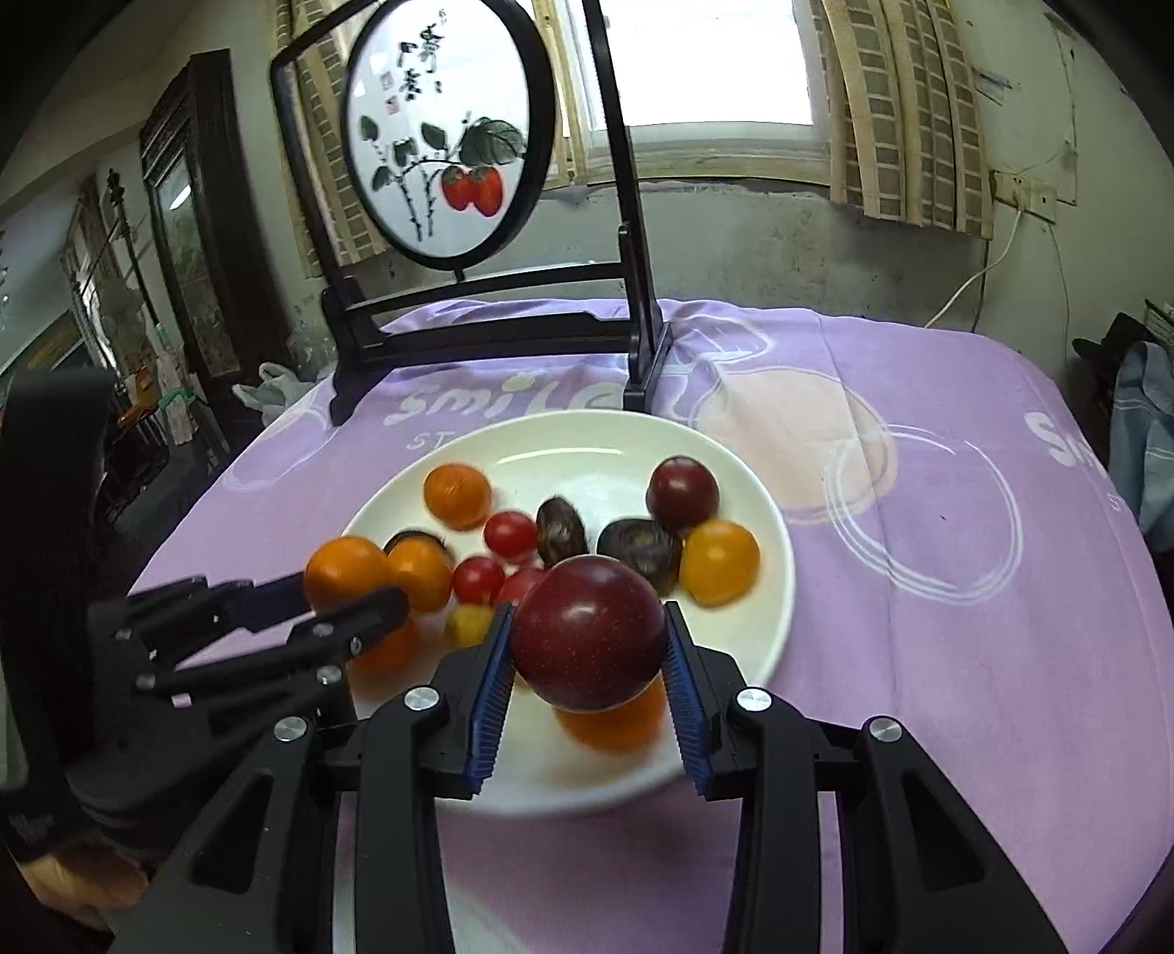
Quick one: depth of the orange at (345, 571)? In meters, please. ~0.155 m
Quick one: depth of the dark red plum at (588, 643)? In meters, please. ~0.096 m
Let's figure out how wide the dark red plum at (588, 643) is. In meters, please. ~0.039 m
